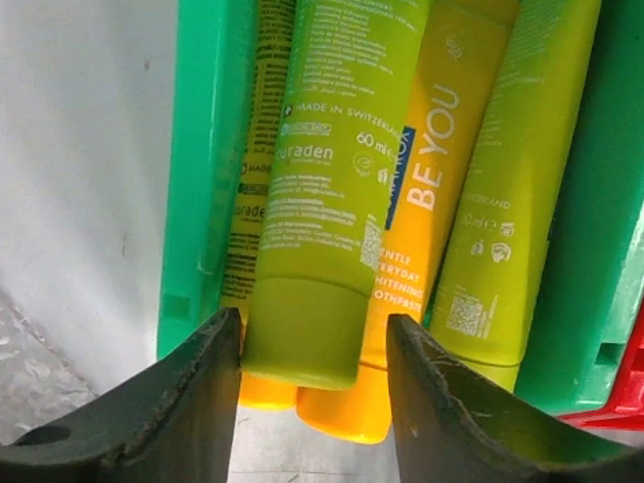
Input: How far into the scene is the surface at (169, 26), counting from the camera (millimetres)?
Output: 198 millimetres
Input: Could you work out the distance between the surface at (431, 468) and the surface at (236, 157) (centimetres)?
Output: 10.0 centimetres
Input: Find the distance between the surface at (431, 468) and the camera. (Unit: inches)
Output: 3.6 inches
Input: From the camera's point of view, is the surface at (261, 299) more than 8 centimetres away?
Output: yes
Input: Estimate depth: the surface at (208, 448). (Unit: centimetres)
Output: 10.4 centimetres
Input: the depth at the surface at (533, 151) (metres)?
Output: 0.158 metres
